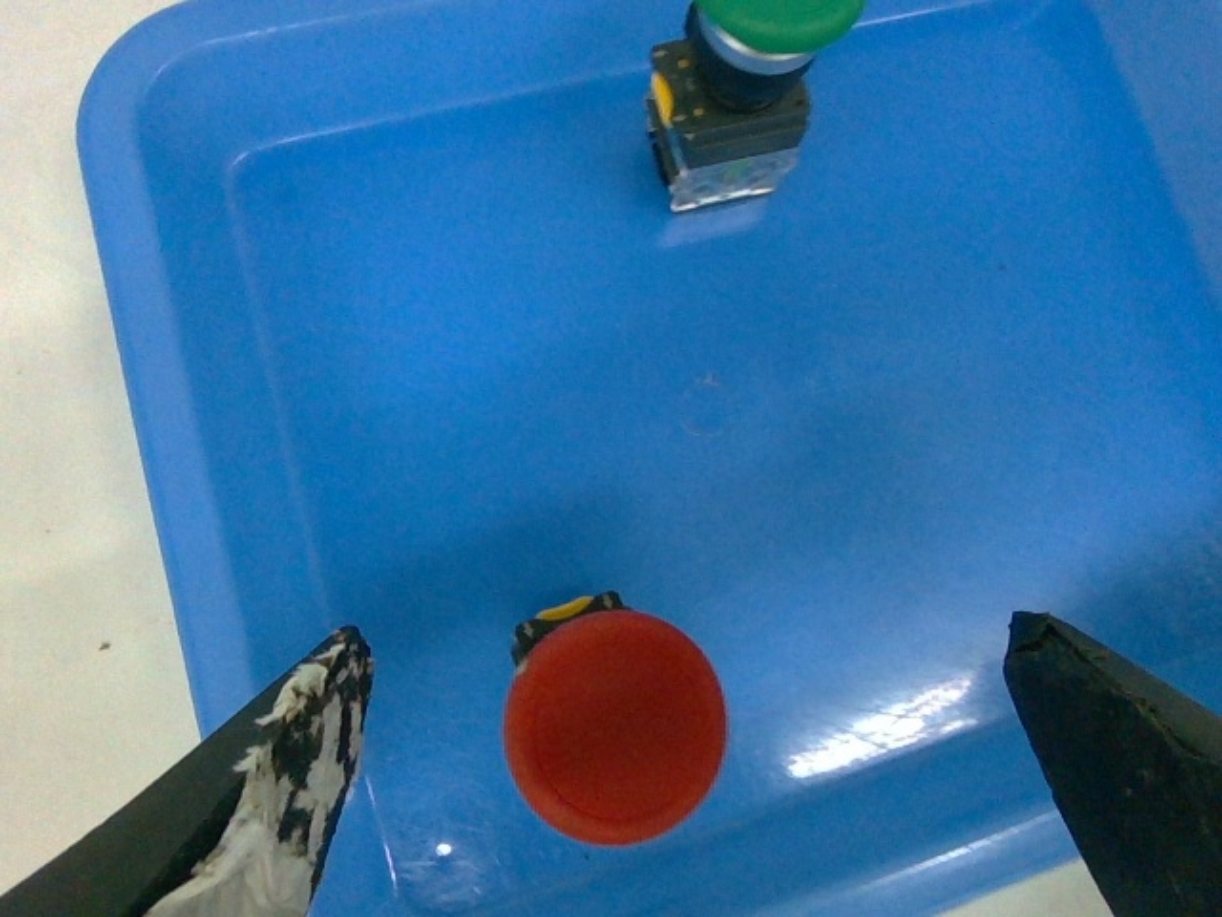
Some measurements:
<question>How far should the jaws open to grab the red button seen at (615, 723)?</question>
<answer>3.8 centimeters</answer>
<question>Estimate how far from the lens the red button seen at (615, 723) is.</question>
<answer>12.9 centimeters</answer>
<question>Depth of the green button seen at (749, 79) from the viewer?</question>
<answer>17.1 centimeters</answer>
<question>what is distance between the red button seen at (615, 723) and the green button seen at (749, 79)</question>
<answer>14.0 centimeters</answer>
